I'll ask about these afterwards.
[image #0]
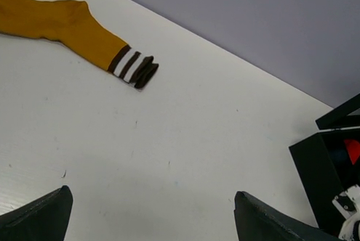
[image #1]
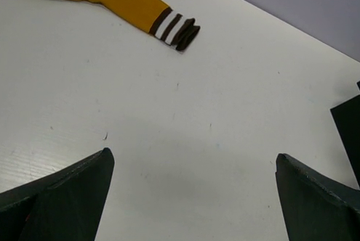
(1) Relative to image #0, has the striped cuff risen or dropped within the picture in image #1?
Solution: risen
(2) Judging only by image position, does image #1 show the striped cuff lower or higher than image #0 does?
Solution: higher
